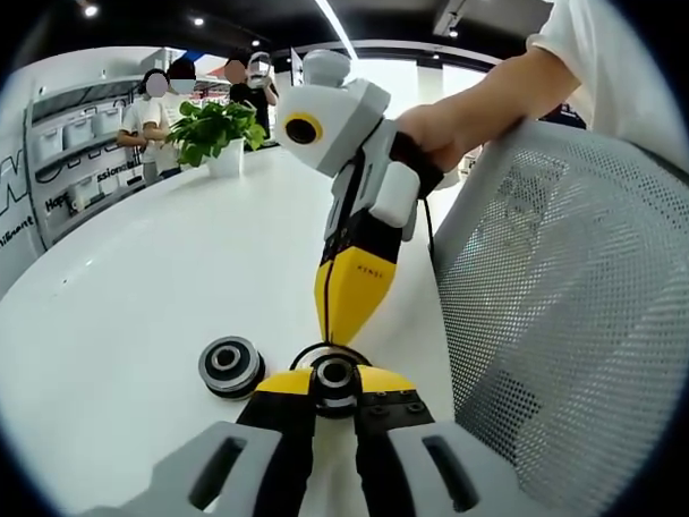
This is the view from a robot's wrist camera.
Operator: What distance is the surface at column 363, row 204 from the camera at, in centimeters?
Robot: 12.0 cm
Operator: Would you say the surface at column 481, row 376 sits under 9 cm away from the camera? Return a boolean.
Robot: False
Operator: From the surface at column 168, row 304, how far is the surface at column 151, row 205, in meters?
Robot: 0.562 m
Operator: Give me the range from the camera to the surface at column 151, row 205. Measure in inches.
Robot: 20.9 in
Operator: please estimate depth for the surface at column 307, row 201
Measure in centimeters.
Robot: 43.4 cm
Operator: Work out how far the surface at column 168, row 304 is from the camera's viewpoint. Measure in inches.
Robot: 7.5 in
